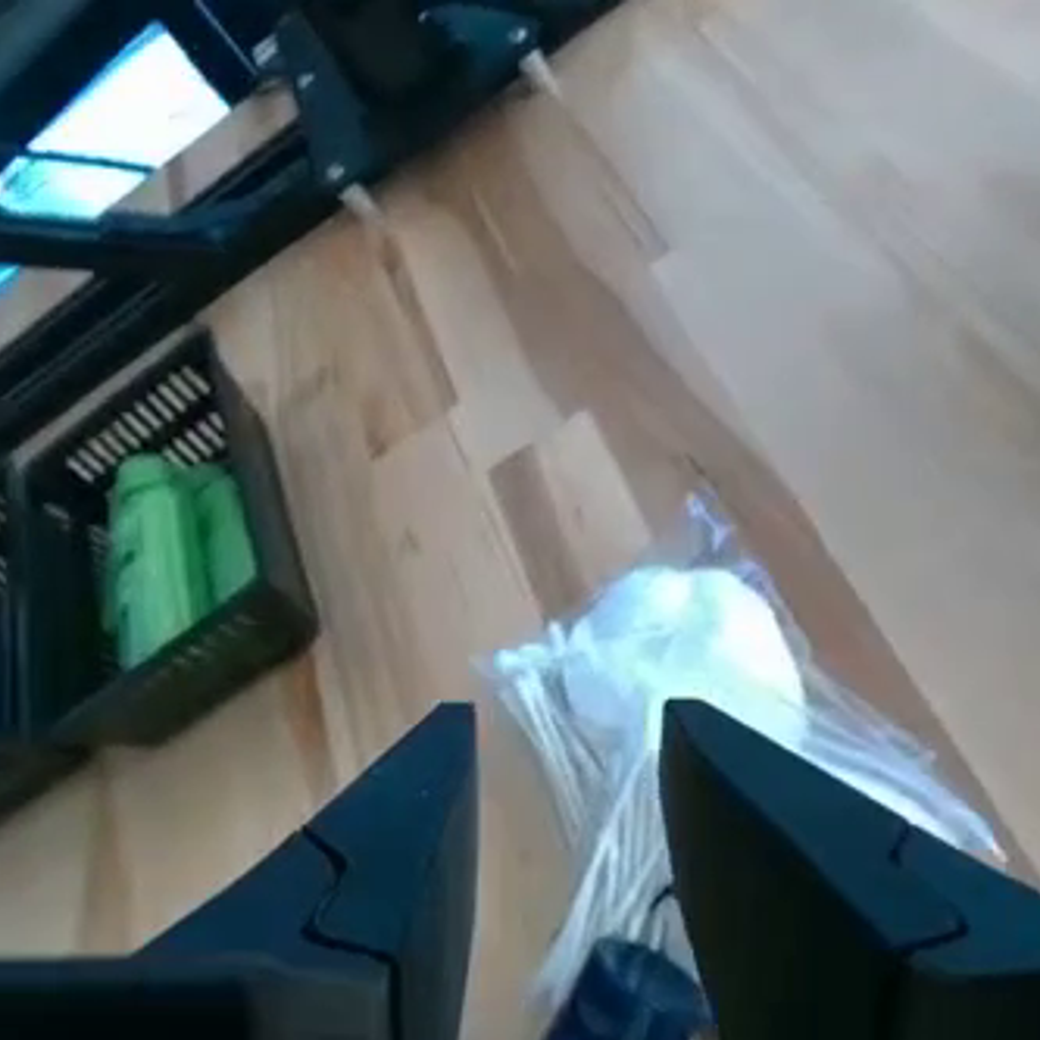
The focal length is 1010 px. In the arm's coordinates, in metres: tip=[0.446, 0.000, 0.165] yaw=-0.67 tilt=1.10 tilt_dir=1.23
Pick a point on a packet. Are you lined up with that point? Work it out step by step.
Packet: pixel (685, 654)
Spot straight below the gripper: (937, 1030)
Gap right in the image ≈ -0.034 m
Gap up in the image ≈ 0.092 m
Image right, in the arm's axes = (cos(yaw), sin(yaw)) = (cos(-0.67), sin(-0.67)) = (0.784, -0.621)
Image up, in the arm's axes = (-sin(yaw), cos(yaw)) = (0.621, 0.784)
Move = gap right * image right + gap up * image up = -0.034 * (0.784, -0.621) + 0.092 * (0.621, 0.784) = (0.030, 0.093) m
Goal = tip + move = (0.446, 0.000) + (0.030, 0.093) = (0.476, 0.093) m
Distance to move = sqrt(0.030^2 + 0.093^2) = 0.098 m
Lined up (within 0.02 m)? 0.098 >= 0.02, so no
